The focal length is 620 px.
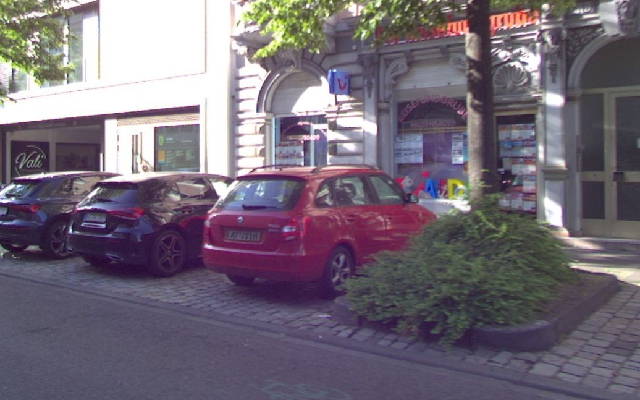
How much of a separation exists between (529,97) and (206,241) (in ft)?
24.2

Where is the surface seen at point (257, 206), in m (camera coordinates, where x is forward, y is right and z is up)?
(6.96, -0.72, -0.07)

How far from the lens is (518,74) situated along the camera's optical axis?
1209 centimetres

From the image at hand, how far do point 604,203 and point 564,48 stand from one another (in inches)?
105

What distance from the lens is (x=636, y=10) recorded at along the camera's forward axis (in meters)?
10.7

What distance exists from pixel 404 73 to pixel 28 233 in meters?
8.10

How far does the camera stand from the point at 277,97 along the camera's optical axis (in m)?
15.1

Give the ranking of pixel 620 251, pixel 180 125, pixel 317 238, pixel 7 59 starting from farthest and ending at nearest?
pixel 180 125 > pixel 7 59 > pixel 620 251 > pixel 317 238

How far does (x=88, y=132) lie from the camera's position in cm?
2415

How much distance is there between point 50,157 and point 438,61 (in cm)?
1849

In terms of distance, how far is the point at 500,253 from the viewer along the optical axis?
251 inches

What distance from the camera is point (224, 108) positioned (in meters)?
15.5

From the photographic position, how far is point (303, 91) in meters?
14.7

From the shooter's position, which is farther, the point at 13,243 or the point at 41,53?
the point at 41,53

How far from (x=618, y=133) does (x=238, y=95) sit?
826cm

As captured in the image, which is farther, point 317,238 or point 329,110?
point 329,110

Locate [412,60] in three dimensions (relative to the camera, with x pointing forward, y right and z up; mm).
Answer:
(13073, 1886, 2805)

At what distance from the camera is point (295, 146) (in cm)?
1501

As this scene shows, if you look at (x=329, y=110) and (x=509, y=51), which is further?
(x=329, y=110)

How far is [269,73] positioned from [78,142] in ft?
48.9

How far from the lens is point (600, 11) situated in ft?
36.4

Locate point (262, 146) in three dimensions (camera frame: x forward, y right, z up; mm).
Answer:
(15065, -1423, 1275)

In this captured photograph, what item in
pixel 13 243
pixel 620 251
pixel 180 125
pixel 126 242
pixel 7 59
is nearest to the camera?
pixel 126 242
